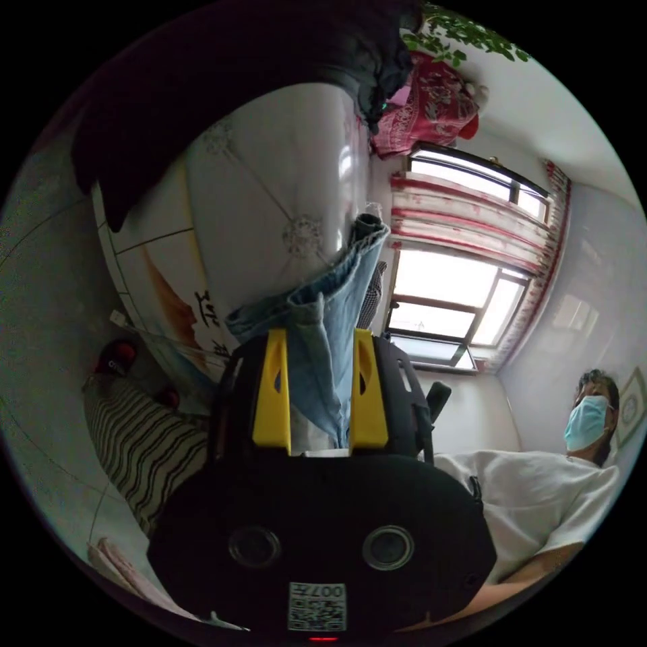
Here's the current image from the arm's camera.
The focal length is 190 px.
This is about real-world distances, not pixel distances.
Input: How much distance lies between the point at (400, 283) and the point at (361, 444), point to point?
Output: roughly 2.32 metres
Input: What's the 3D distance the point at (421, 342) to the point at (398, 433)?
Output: roughly 2.86 metres
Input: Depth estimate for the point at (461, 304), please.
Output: roughly 2.12 metres
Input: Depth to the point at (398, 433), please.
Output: roughly 0.06 metres
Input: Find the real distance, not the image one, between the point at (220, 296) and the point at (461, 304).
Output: roughly 2.74 metres
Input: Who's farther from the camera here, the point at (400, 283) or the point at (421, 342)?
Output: the point at (421, 342)
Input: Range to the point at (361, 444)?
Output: roughly 0.06 metres
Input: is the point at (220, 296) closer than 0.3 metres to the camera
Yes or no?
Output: yes
